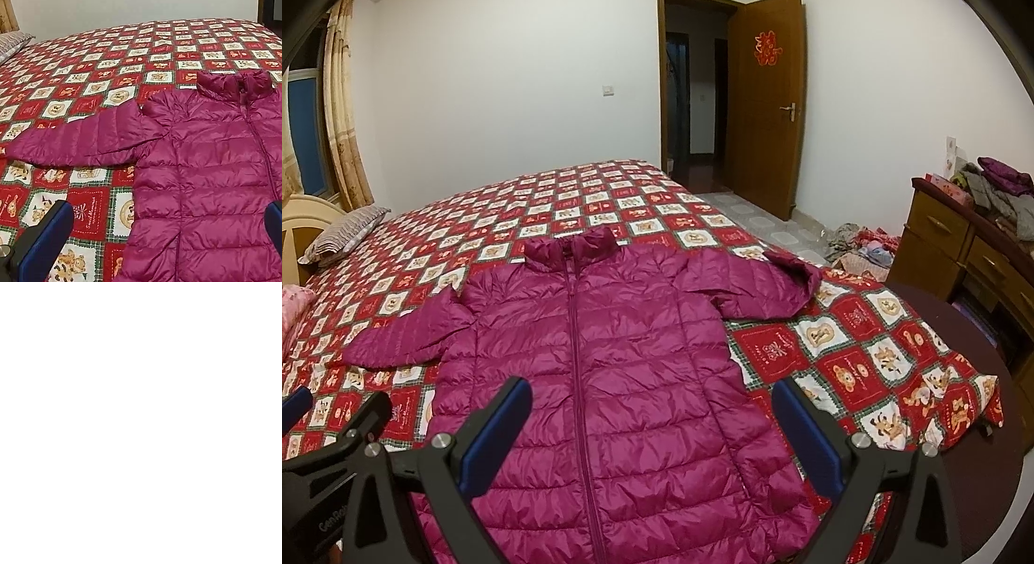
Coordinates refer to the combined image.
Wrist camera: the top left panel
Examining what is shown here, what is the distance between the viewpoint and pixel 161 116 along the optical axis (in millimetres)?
289

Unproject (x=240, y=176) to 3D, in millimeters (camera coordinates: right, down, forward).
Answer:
(91, 33, 198)

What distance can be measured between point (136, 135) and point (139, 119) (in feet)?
0.084

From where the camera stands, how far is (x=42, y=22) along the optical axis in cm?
182.5

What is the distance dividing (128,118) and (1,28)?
173.4 cm

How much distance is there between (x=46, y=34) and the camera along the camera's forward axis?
1908 mm

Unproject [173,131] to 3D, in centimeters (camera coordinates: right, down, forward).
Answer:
(3.7, -1.1, 26.4)

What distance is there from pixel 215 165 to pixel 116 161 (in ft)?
0.341

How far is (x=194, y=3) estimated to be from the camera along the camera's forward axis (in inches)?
72.67

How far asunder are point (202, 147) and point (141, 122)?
8.0 cm

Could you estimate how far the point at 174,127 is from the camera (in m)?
0.271

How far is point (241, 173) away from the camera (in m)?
0.200

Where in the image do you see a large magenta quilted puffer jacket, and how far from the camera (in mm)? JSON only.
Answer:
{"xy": [233, 177], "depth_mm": 199}

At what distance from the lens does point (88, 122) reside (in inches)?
12.62

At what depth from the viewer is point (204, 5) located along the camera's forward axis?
1.850 meters
